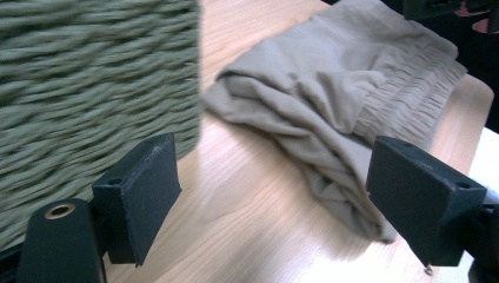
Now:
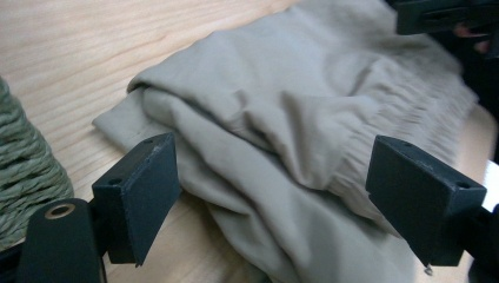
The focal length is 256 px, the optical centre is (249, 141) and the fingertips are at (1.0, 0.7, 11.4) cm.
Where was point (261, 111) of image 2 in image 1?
[307, 82]
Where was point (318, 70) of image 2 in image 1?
[340, 59]
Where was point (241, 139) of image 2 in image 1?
[297, 99]
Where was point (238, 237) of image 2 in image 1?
[302, 152]
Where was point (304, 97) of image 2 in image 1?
[332, 73]
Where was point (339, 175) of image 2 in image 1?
[361, 119]
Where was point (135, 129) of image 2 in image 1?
[225, 102]
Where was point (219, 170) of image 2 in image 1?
[287, 114]
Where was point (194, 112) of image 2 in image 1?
[266, 85]
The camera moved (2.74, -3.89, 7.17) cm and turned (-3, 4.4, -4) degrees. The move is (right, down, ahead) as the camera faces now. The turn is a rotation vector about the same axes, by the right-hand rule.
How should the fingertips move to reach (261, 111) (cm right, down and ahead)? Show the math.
Match in image 1: (307, 82)
Lens distortion: small
Corrected for the turn = (307, 82) rotated by (3, -4.4, 4) degrees = (292, 72)
Disparity in y = 72 - 111 = -39 px
Pixels from centre = 72 - 141 = -69 px
Depth = (focal length · move down - pixels from centre · move ahead) / disparity = (256 · (-3.89) - (-69) · 7.17) / (-39) = (-995.84 - (-494.73)) / (-39) = -501.11 / (-39) = 12.8 cm
Right of the camera = (x - centre x) · depth / focal length = (261 - 249) · 12.8 / 256 = 0.6 cm
Down from the camera = (y - centre y) · depth / focal length = (111 - 141) · 12.8 / 256 = -1.5 cm
From the fingertips = (right, down, depth) - fingertips = (0.6, -1.5, 12.8) - (1.0, 0.7, 11.4) = (-0.4, -2.2, 1.4) cm
If I closed now, would that point be between the fingertips? no
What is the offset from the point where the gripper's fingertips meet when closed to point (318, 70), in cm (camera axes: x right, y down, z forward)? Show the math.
Match in image 1: (340, 59)
Lens distortion: small
Corrected for the turn = (340, 59) rotated by (3, -4.4, 4) degrees = (326, 52)
Disparity in y = 52 - 70 = -18 px
Pixels from centre = 52 - 141 = -89 px
Depth = (focal length · move down - pixels from centre · move ahead) / disparity = (256 · (-3.89) - (-89) · 7.17) / (-18) = (-995.84 - (-638.13)) / (-18) = -357.71 / (-18) = 19.9 cm
Right of the camera = (x - centre x) · depth / focal length = (318 - 249) · 19.9 / 256 = 5.4 cm
Down from the camera = (y - centre y) · depth / focal length = (70 - 141) · 19.9 / 256 = -5.5 cm
From the fingertips = (right, down, depth) - fingertips = (5.4, -5.5, 19.9) - (1.0, 0.7, 11.4) = (4.4, -6.2, 8.5) cm
If I closed now, would that point be between the fingertips? no
